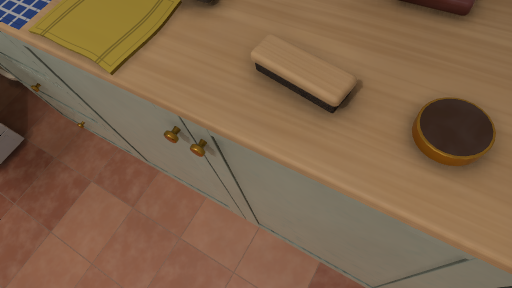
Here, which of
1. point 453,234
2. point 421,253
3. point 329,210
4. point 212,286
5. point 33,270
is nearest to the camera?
point 453,234

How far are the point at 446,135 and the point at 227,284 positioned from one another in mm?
976

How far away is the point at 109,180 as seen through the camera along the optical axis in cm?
137.8

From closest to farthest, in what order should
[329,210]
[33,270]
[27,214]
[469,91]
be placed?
[469,91], [329,210], [33,270], [27,214]

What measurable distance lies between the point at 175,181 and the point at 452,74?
1127 mm

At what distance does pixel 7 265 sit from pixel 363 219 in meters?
1.446

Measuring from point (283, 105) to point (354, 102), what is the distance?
0.298 feet

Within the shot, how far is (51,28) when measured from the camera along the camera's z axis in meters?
0.549

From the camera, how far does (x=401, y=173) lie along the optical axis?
0.355 m

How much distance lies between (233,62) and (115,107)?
39.7 cm

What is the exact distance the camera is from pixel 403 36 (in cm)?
44.4

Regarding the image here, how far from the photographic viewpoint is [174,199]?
1296mm

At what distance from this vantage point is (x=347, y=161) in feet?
1.215

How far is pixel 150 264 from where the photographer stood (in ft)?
3.900

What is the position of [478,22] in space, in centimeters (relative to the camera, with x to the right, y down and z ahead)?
(30.8, -16.8, 43.8)

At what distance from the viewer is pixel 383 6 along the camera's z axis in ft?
1.560

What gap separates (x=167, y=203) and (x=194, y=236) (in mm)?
185

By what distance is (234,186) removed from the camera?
74.2cm

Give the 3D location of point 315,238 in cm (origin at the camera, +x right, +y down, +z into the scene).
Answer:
(14.6, 23.1, 77.5)

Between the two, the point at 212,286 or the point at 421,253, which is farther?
the point at 212,286

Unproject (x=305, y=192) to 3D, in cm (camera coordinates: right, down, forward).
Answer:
(8.0, 7.8, 51.2)

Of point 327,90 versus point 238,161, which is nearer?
point 327,90

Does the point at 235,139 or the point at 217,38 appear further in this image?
the point at 217,38
